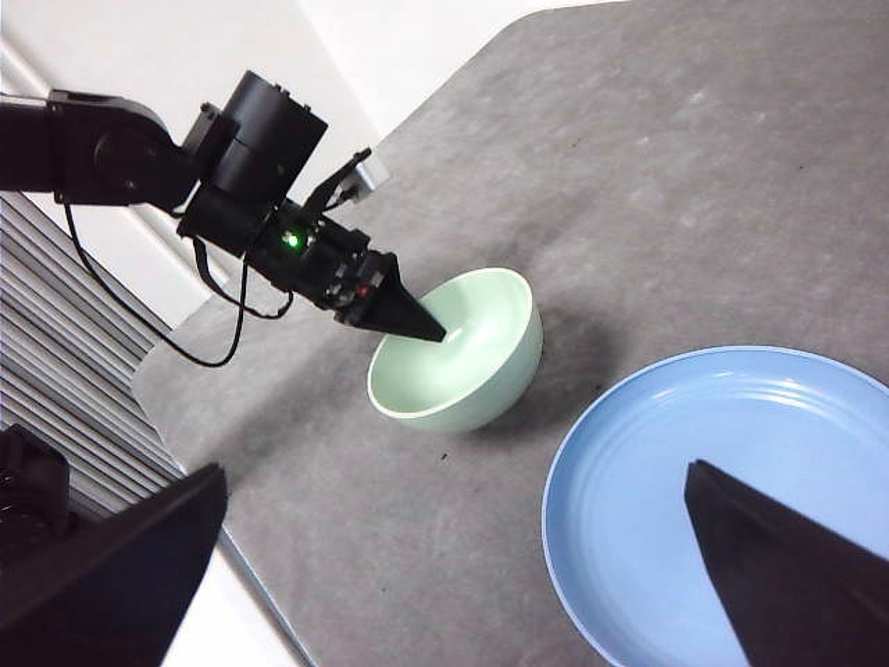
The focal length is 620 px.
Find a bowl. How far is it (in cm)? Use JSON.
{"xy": [482, 382], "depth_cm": 38.6}
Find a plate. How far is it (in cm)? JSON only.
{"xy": [792, 423], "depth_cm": 34.8}
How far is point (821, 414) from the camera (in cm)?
34.2
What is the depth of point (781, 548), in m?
0.091
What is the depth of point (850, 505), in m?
0.311
